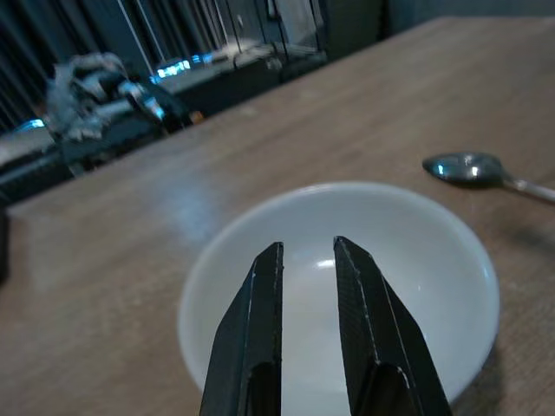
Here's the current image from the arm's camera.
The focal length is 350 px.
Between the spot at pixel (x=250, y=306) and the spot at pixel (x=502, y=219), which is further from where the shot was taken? The spot at pixel (x=502, y=219)
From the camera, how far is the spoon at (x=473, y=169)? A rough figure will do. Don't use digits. Two hundred seventy-four millimetres
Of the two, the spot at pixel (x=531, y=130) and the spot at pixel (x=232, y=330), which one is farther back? The spot at pixel (x=531, y=130)
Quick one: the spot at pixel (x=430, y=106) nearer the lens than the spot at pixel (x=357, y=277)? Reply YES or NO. NO
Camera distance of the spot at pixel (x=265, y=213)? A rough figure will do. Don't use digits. Two hundred forty millimetres
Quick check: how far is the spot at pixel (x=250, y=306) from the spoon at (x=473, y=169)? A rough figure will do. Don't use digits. Two hundred fifty-six millimetres
